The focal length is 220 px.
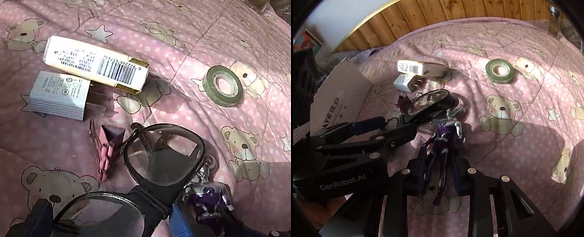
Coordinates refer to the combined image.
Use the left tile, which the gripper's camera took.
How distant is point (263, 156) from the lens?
20.5cm

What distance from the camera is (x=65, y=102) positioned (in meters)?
0.15

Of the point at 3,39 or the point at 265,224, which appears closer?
the point at 265,224

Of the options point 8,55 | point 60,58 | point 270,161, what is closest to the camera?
point 60,58

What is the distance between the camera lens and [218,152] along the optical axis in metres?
0.18

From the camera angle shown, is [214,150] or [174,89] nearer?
[214,150]

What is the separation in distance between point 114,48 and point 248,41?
0.29 meters

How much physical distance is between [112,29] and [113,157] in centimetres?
17.2

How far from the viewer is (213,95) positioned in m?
0.23

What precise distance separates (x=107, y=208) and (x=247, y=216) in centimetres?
12.1

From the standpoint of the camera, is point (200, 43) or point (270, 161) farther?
point (200, 43)

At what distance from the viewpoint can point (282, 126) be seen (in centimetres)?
24.9

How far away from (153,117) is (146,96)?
0.86 inches

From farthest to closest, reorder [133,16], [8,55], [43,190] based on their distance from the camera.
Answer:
[133,16] → [8,55] → [43,190]

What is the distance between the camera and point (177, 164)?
14.5 centimetres

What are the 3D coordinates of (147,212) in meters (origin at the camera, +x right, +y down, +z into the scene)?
(0.002, 0.052, 0.116)

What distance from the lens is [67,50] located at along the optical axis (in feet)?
0.47

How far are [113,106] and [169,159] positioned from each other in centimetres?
6.5

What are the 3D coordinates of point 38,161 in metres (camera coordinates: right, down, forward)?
(-0.072, 0.028, 0.135)

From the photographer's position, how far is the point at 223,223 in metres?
0.14

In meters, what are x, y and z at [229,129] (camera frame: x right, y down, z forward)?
(0.085, 0.009, 0.209)

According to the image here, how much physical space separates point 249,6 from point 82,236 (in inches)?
29.22

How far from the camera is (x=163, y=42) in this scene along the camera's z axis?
254mm
